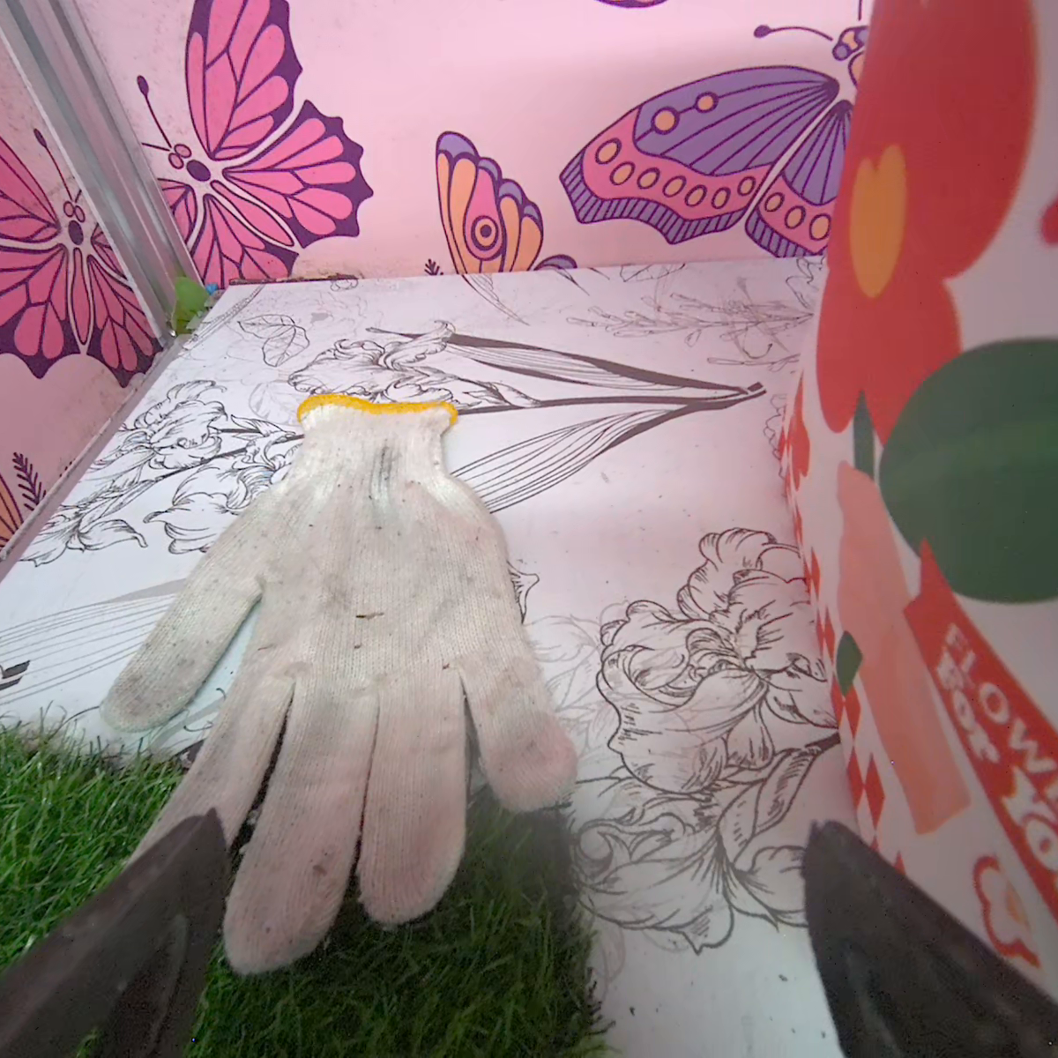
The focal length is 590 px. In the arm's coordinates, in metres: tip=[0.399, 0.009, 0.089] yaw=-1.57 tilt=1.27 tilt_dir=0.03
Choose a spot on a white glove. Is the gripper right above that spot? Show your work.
White glove: at (368, 553)
Spot straight below the gripper: (528, 965)
Offset right in the picture ≈ -0.059 m
Offset up in the picture ≈ 0.128 m
Picture right, in the arm's axes = (cos(yaw), sin(yaw)) = (cos(-1.57), sin(-1.57)) = (0.001, -1.000)
Picture up, in the arm's axes = (-sin(yaw), cos(yaw)) = (1.000, 0.001)
Move = offset right × picture right + offset up × picture up = -0.059 × (0.001, -1.000) + 0.128 × (1.000, 0.001) = (0.128, 0.059) m
Target = tip + move = (0.399, 0.009) + (0.128, 0.059) = (0.527, 0.068) m
Length of the move = √(0.128² + 0.059²) = 0.141 m
Lined up (within 0.02 m)? 0.141 ≥ 0.02, so no
